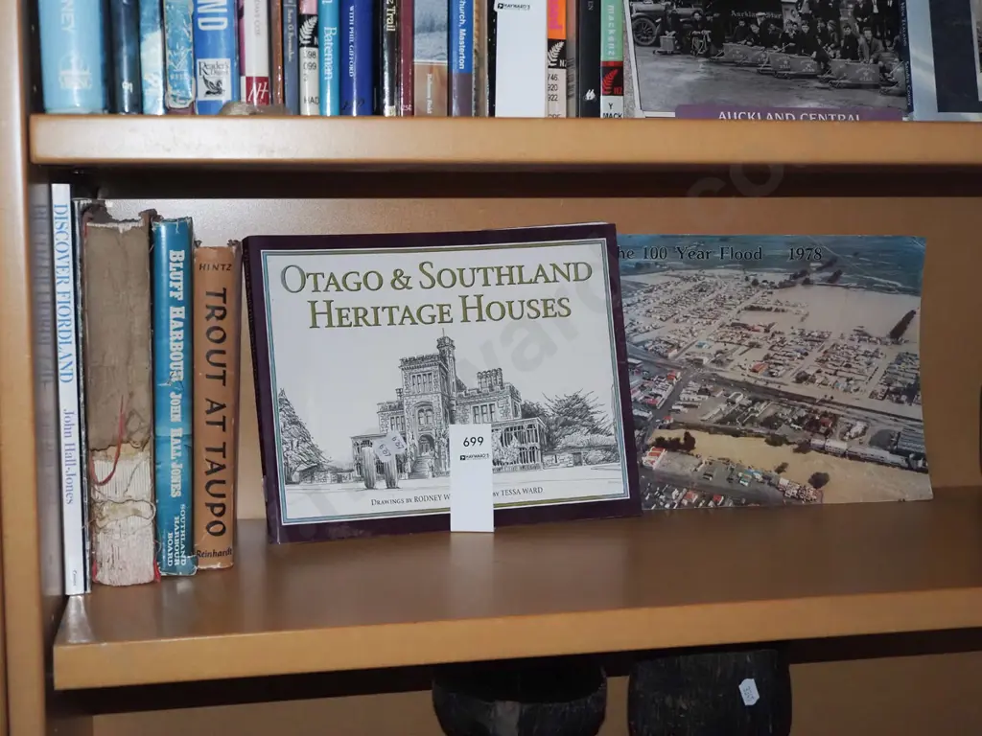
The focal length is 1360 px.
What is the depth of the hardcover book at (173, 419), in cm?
101.0
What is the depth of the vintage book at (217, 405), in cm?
101.9
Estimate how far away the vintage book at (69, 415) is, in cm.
97.8
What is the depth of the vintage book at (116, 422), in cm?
99.2
